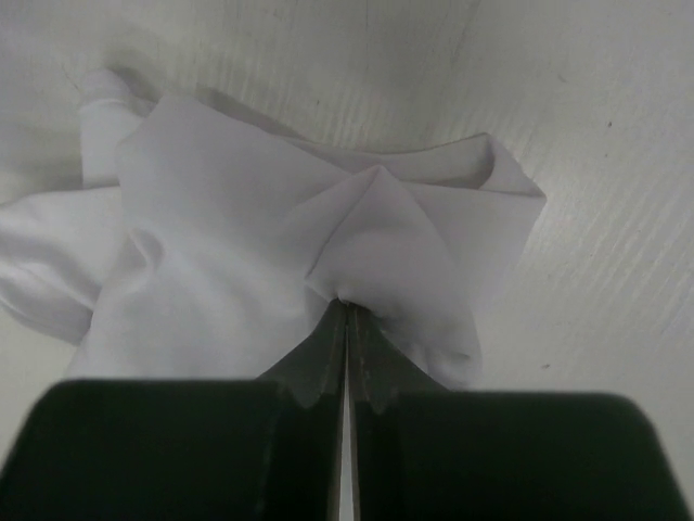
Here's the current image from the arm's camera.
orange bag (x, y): Orange bag not found
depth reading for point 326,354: 9.3 centimeters
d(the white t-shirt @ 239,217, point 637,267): 15.9 centimeters
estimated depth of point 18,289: 16.9 centimeters
